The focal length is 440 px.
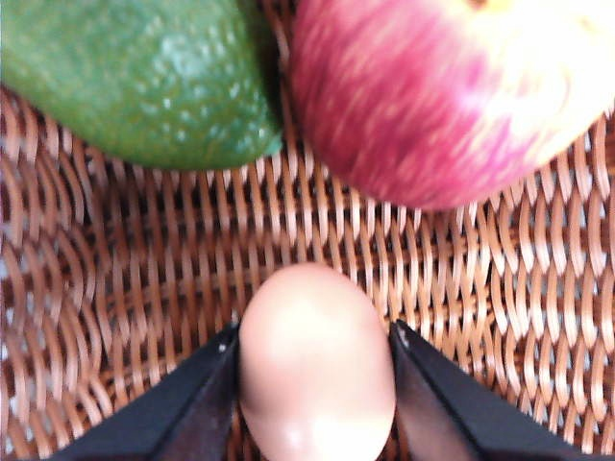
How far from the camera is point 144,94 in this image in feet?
0.286

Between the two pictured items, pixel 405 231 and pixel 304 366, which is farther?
pixel 405 231

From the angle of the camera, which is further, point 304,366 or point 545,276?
point 545,276

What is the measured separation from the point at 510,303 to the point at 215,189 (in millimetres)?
103

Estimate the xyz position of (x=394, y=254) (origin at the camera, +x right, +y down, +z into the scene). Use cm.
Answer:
(2.5, 0.8, 14.6)

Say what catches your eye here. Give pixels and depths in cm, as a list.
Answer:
- smooth tan egg [315,360]: 10.5 cm
- bumpy green avocado [135,72]: 8.5 cm

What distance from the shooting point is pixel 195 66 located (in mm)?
88

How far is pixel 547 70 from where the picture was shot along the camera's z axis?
7.4 centimetres

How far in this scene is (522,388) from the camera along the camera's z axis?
148mm

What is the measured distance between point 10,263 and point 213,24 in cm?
7.7

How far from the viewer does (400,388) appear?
0.110 meters

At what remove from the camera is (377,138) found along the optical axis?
8.4 centimetres

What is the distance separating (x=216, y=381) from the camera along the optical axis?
0.096 m

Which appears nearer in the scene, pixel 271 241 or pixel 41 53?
pixel 41 53

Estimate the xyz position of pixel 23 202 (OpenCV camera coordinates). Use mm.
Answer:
(-77, -7, 114)

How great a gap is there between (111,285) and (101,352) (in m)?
0.021

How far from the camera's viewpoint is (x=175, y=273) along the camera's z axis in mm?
137

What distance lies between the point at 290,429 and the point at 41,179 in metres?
0.094
